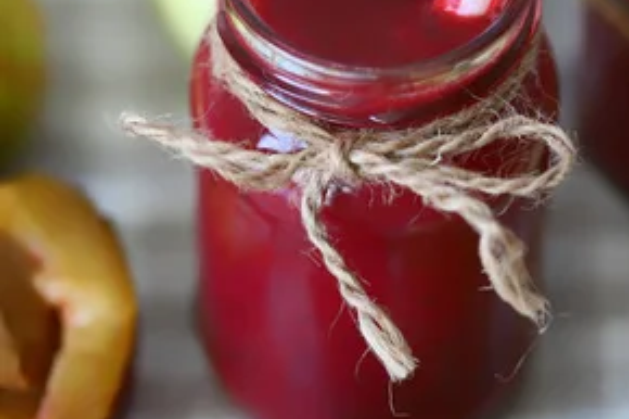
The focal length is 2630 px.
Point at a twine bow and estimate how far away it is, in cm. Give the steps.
Pixel: (387, 166)
Opposite edges: (122, 118), (543, 196)
Size in pixels = √((543 - 122)² + (196 - 118)²) = 428 px
True size ≈ 7.8 cm
Distance = focal length × true size / size in pixels = 2630 × 7.8 / 428 = 47.9 cm
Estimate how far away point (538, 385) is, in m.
0.56
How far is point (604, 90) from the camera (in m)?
0.57
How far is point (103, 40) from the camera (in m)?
0.61
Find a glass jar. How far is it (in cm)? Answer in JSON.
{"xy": [369, 224], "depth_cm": 49.1}
